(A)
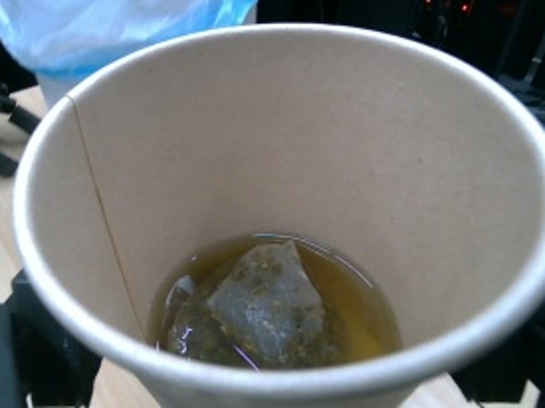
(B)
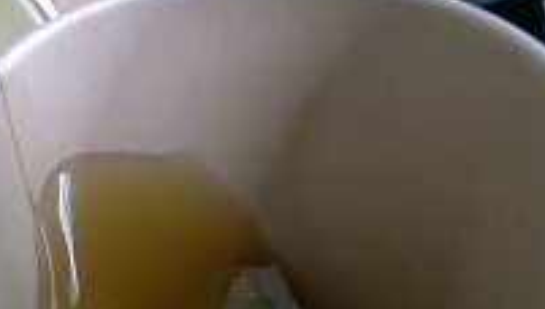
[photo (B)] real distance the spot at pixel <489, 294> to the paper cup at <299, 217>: 5 cm.
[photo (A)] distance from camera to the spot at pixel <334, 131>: 12 cm.
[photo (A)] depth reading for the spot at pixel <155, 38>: 27 cm.
